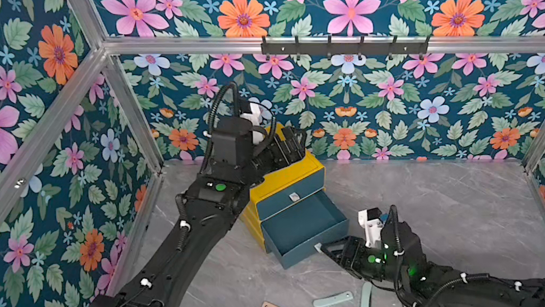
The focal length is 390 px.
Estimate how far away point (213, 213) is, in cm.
56.4
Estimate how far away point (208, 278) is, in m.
0.992
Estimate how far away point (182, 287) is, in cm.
50.4
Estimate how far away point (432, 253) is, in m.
1.020
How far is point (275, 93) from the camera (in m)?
1.075
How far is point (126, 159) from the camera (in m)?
1.110
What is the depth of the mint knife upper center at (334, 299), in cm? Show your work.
True span ≈ 9.6 cm
Endpoints: (314, 304), (353, 294)
Span in pixels = √((353 - 314)² + (304 - 294)²) = 40 px
Distance from the camera = focal length × true span / span in pixels = 390 × 9.6 / 40 = 93.6 cm
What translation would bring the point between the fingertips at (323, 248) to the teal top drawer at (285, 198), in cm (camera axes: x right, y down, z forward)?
-8.7, -11.0, 2.5
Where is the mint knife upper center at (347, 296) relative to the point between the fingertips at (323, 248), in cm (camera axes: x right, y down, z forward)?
5.8, 12.6, 8.3
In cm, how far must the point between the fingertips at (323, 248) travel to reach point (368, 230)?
11.2
